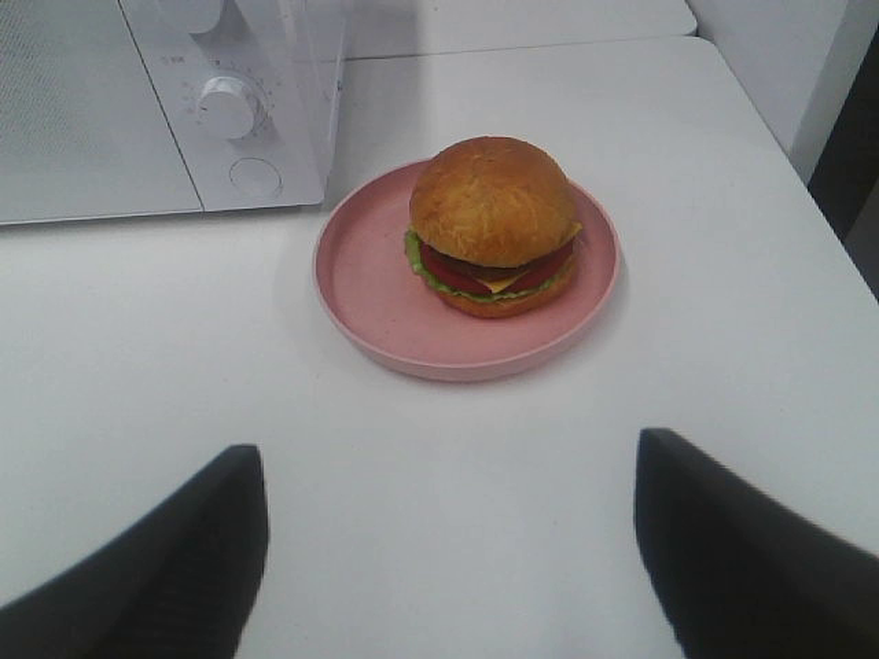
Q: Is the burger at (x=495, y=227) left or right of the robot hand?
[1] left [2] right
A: [2]
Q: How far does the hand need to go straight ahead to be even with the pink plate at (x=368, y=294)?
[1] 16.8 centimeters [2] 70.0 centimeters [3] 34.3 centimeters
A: [3]
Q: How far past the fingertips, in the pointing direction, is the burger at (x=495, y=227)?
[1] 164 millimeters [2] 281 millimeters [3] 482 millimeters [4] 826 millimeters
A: [2]
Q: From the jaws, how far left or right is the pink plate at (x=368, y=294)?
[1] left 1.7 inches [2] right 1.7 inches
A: [1]
